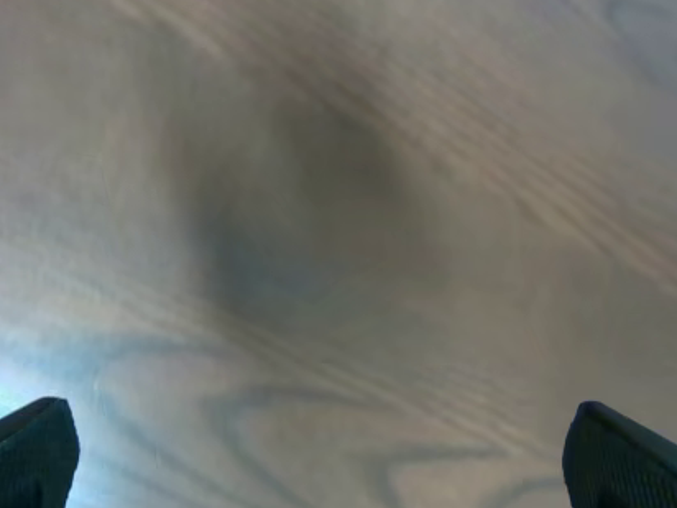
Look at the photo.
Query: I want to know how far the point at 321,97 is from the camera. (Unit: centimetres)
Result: 38.4 cm or so.
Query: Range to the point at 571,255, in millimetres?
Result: I'd estimate 451 mm.
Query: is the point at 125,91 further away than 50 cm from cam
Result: Nope.
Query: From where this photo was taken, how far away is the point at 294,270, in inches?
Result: 14.0 in, roughly.
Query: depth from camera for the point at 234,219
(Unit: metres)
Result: Roughly 0.346 m.
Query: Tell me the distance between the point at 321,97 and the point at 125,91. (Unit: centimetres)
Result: That's roughly 13.4 cm.
